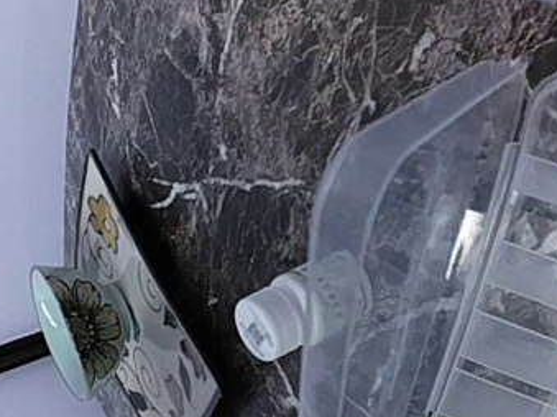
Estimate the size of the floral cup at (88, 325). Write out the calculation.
Physical span ≈ 9.3 cm
Endpoints: (64, 267), (110, 377)
Span in pixels = √((110 - 64)² + (377 - 267)²) = 119 px
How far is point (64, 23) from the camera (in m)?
0.439
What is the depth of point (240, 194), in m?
0.282
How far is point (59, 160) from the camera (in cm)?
55.6
